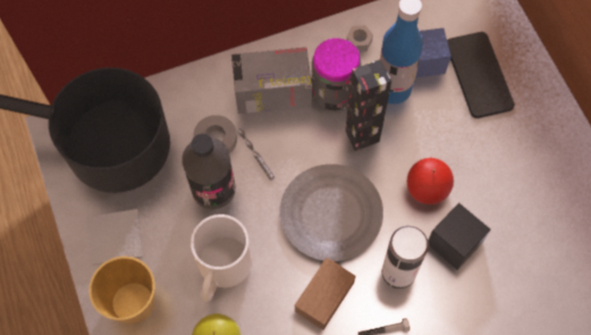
1. Say whether the mug at (x=221, y=250) is located less than 0.5 m from the camera that shot this. (yes/no)
no
2. What's the depth to the spot at pixel (x=123, y=8) (metres)? Reply in plain English.
The depth is 1.67 m.
3. Would the can at (x=404, y=257) be more than 0.7 m from the camera in this shot? (yes/no)
yes
4. How far back from the lens is the bottle at (x=403, y=50) (metres)? Reply in plain English.
It's roughly 1.22 m from the lens.
